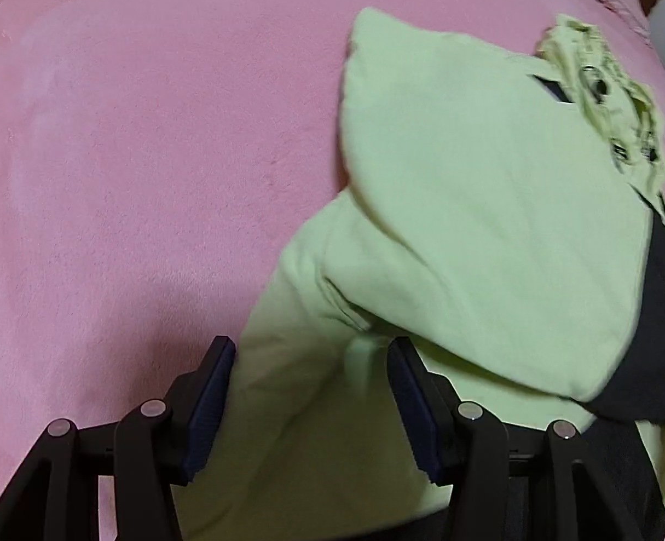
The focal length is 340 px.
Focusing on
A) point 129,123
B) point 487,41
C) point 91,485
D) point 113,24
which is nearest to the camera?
point 91,485

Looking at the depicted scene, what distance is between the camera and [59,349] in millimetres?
105

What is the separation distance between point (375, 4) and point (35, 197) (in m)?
0.278

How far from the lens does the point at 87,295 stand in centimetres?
11.4

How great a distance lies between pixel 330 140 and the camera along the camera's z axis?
0.158 metres

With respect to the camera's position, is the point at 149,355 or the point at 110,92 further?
the point at 110,92

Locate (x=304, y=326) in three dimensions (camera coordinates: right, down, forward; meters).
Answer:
(-0.010, 0.020, 0.120)

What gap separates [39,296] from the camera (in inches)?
4.25

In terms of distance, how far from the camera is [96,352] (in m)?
0.109

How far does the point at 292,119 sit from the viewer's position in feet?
0.518

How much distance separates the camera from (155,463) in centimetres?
5.5

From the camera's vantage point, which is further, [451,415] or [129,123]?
[129,123]

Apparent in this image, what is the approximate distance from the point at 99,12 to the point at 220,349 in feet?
0.943

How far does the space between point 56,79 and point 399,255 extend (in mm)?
239

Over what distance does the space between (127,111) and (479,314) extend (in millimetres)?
198

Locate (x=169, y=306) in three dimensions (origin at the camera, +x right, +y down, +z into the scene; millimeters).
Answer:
(-64, 15, 121)

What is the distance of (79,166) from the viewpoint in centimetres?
12.8
